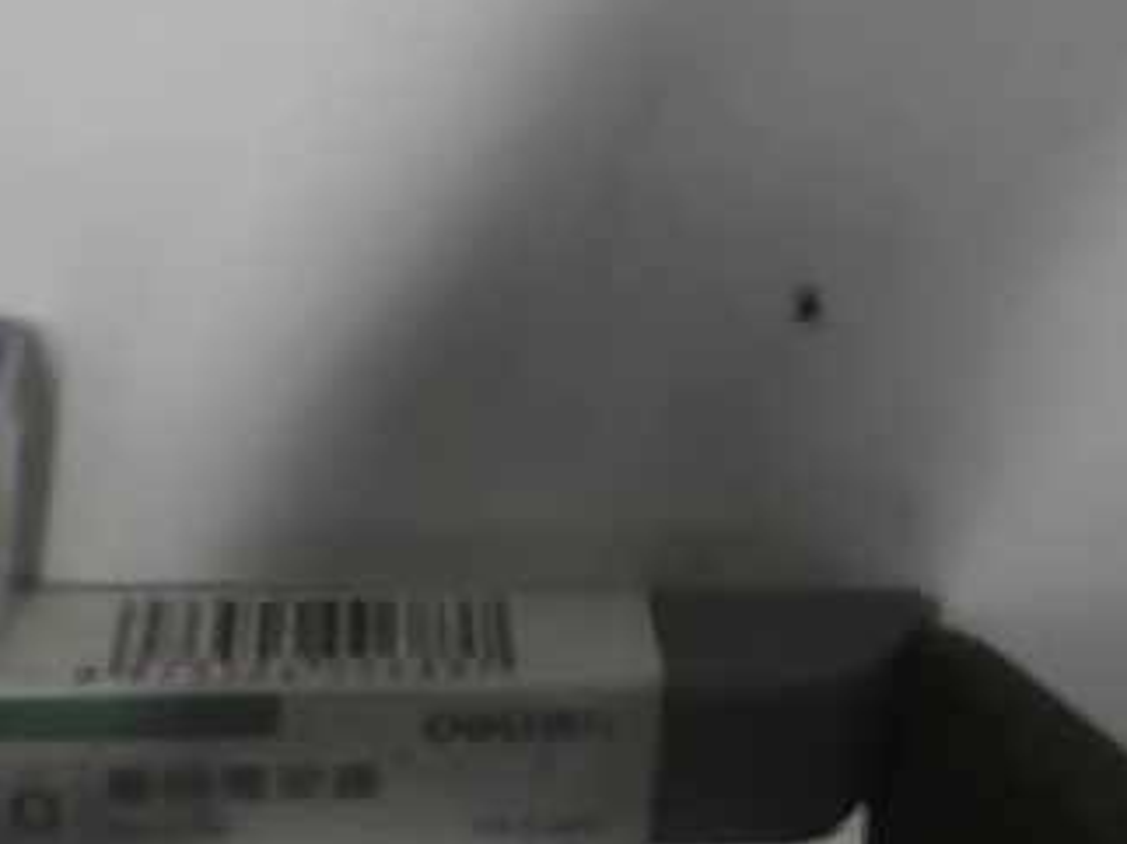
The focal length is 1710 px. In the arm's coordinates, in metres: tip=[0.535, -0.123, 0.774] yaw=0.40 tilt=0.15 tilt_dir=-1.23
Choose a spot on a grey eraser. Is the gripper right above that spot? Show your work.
Grey eraser: at (418, 719)
Where the gripper would land: (406, 786)
Error right in the picture ≈ 0.001 m
Error up in the picture ≈ 0.010 m
Picture right, in the arm's axes = (cos(yaw), sin(yaw)) = (cos(0.40), sin(0.40)) = (0.921, 0.389)
Picture up, in the arm's axes = (-sin(yaw), cos(yaw)) = (-0.389, 0.921)
Move = error right · picture right + error up · picture up = 0.001 · (0.921, 0.389) + 0.010 · (-0.389, 0.921) = (-0.003, 0.010) m
Goal = tip + move = (0.535, -0.123) + (-0.003, 0.010) = (0.532, -0.113) m
Length of the move = √((-0.003)² + 0.010²) = 0.010 m
Lined up (within 0.02 m)? 0.010 < 0.02, so yes
